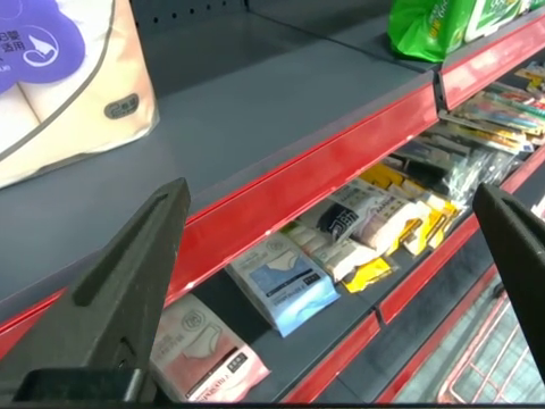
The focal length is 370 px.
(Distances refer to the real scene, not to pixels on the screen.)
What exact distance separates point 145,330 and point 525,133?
3.601ft

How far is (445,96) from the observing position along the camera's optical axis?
355mm

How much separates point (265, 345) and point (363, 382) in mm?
442

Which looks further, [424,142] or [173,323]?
[424,142]

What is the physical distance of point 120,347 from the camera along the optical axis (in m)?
0.08

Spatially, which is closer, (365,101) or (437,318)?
(365,101)

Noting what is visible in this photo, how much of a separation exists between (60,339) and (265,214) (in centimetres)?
19.3

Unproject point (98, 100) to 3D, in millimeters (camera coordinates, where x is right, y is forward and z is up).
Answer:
(-114, 257, 68)

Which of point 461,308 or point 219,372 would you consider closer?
point 219,372

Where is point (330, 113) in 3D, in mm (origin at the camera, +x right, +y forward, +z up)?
(48, 297, 73)

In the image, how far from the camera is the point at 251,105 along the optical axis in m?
0.32

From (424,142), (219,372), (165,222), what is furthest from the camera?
(424,142)

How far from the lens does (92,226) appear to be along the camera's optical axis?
9.03 inches

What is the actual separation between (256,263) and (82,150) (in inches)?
16.75

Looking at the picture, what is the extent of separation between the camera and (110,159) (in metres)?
0.27

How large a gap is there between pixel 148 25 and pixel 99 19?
0.26 metres

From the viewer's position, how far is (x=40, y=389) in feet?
0.21

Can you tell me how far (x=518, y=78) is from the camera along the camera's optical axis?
3.775ft

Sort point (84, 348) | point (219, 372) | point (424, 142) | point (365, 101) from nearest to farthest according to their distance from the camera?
point (84, 348) < point (365, 101) < point (219, 372) < point (424, 142)

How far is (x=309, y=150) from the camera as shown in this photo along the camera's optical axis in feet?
0.90

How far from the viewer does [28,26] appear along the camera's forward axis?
21.5 centimetres

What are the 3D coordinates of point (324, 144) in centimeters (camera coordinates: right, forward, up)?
(4.0, 28.2, 4.5)

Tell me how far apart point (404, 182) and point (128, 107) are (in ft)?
2.09
